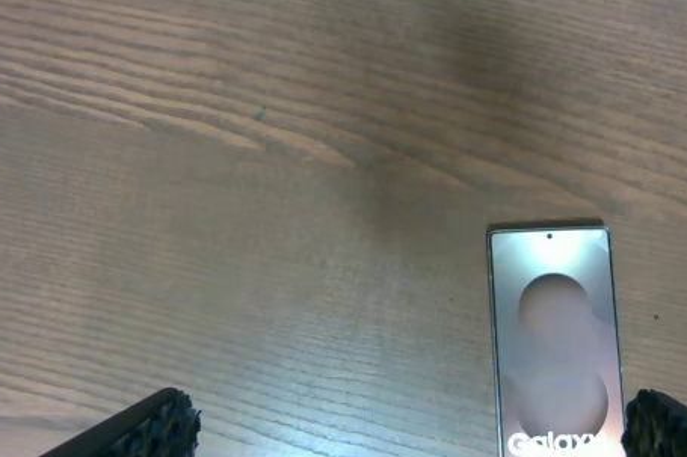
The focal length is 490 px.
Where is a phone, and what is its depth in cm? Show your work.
Pixel: (550, 258)
Edge pixels: (495, 364), (619, 357)
Size in the image = sqrt((619 - 495)**2 + (364 - 357)**2) = 124 px
Physical size ~ 7.6 cm
Distance = focal length * physical size / size in the image = 490 * 7.6 / 124 = 30.0 cm
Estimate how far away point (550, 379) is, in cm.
29.5
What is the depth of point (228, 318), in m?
0.302
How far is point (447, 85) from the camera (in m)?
0.326
